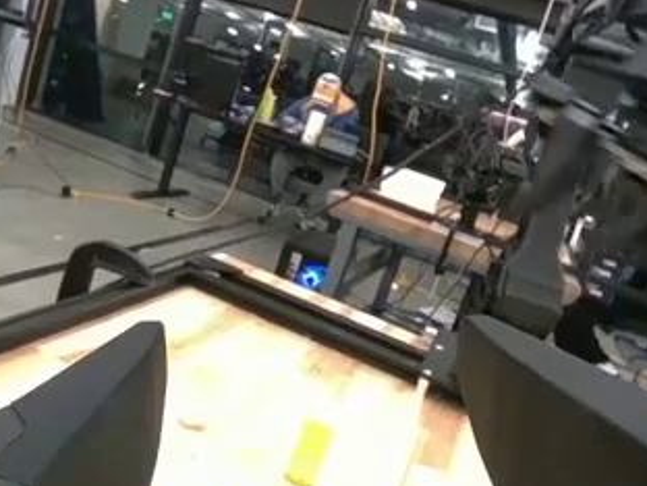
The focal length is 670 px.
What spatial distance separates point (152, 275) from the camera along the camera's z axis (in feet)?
2.411

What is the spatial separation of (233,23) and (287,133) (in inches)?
40.98

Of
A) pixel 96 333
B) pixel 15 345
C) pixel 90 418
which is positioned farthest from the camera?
pixel 96 333

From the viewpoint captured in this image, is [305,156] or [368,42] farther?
[368,42]

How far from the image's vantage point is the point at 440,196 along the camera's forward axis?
244.7 centimetres

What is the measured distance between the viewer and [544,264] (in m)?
0.709

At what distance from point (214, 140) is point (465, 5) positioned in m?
1.696

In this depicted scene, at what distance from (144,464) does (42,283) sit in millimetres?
2566

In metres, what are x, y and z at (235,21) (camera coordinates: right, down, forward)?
(-0.556, -1.378, 4.130)

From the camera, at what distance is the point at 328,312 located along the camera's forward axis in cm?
84.2

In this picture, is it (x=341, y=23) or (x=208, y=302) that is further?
(x=341, y=23)

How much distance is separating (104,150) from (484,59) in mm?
2445

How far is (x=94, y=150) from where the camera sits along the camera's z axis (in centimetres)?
427.6

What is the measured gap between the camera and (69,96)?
435.6 centimetres

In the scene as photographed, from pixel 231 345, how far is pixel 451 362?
0.256 meters

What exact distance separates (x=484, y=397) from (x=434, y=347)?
72.9 cm

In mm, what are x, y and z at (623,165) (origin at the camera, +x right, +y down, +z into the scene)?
(204, -54, 485)

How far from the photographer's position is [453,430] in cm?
68.3

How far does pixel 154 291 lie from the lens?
74.1 cm

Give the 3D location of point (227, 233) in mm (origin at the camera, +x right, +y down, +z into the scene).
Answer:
(-528, -51, 3605)

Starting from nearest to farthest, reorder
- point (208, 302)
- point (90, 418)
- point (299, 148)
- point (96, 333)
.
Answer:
point (90, 418) < point (96, 333) < point (208, 302) < point (299, 148)

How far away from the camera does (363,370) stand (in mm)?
754

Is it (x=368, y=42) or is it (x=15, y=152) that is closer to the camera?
(x=15, y=152)
